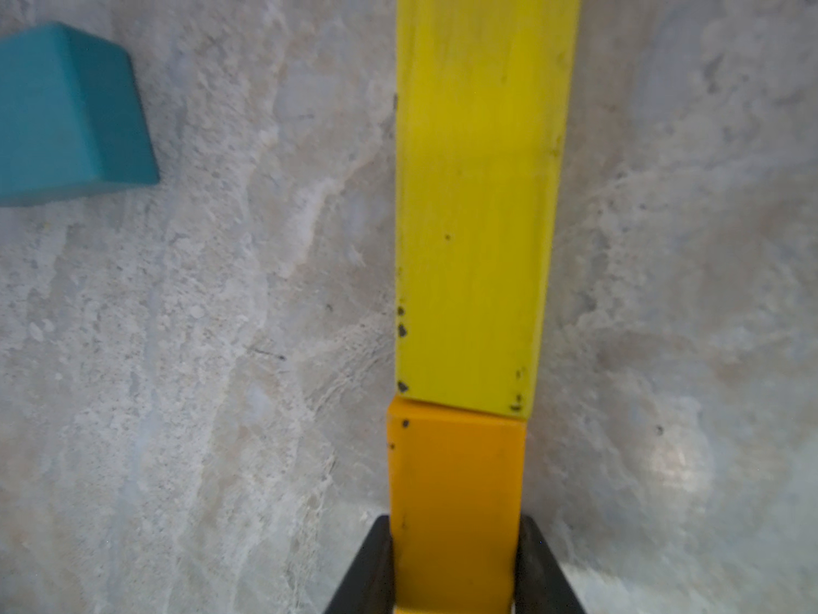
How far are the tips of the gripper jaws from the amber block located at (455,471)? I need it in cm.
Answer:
The fingertips are 3.0 cm from the amber block located at (455,471).
